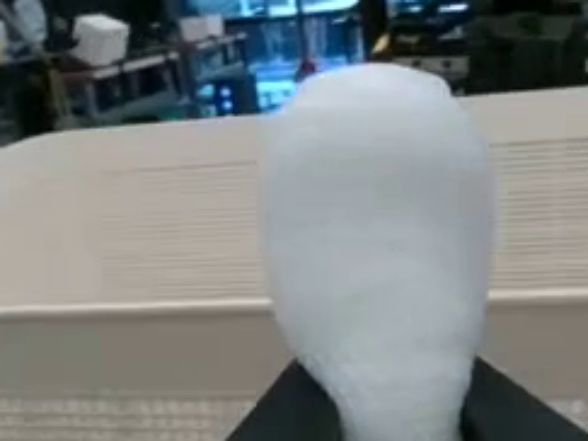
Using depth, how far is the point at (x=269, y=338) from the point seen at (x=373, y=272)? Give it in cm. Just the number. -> 8.8
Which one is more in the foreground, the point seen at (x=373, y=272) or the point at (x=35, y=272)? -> point seen at (x=373, y=272)
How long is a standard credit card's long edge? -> A standard credit card is about 85.6 mm long.
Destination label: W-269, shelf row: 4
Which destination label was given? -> The destination label is W-269.
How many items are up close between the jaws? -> Just one
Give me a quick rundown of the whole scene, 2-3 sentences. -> A soft-looking white object, wide at the top and narrower at the bottom, fills the middle of the view, with dark angular pieces on both sides of its base. Behind it is a beige casing with rows of horizontal ridges. Further back is a blurry, cluttered room with desks and a bright bluish area.
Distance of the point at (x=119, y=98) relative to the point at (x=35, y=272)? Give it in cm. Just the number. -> 465.7
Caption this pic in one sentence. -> A white, rounded, swab-like object sticks up between dark gripper parts in front of a beige ribbed casing.
